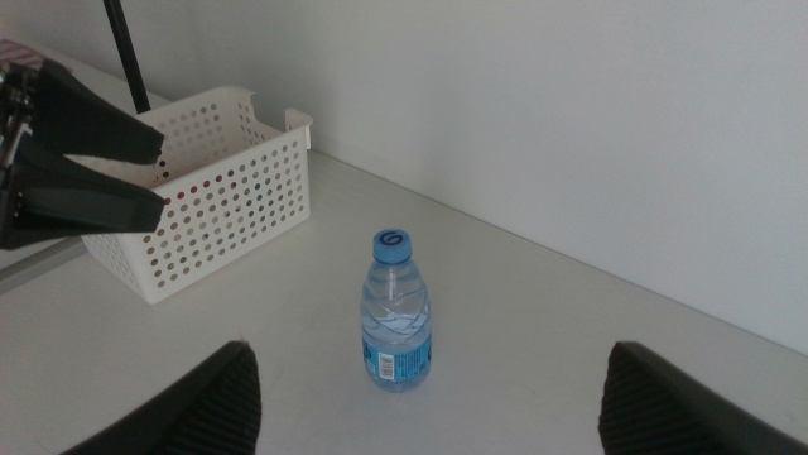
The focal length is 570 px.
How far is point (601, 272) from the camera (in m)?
0.680
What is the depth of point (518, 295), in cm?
64.8
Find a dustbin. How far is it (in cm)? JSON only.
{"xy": [202, 190], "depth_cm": 60.9}
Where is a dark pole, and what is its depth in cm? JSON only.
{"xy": [124, 51], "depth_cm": 70.8}
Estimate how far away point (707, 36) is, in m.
0.490
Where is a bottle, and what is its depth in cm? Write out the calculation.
Location: (398, 314)
Edges: (360, 309), (429, 306)
Size in the image = √((429 - 360)² + (309 - 306)²) = 69 px
True size ≈ 6.0 cm
Distance = focal length × true size / size in the image = 570 × 6.0 / 69 = 49.6 cm
